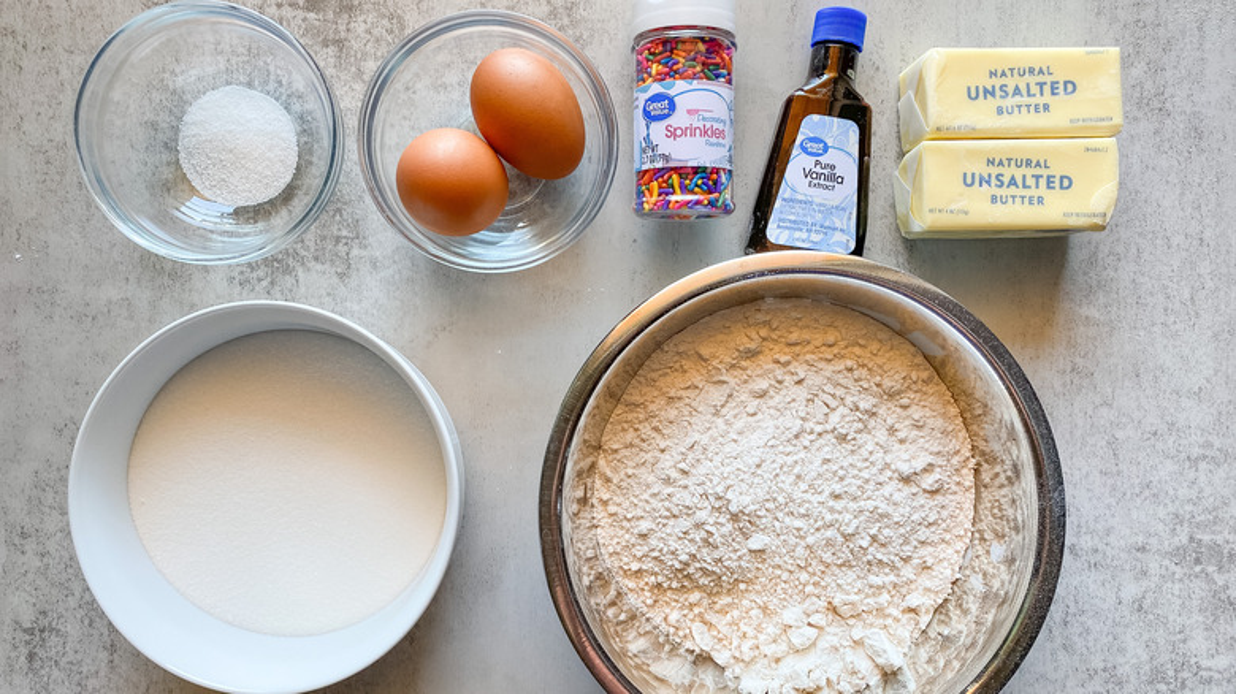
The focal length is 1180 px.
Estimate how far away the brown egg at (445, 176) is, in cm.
48.9
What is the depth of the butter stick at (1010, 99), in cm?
50.4
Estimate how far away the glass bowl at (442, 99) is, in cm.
53.5
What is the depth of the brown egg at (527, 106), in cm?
48.8
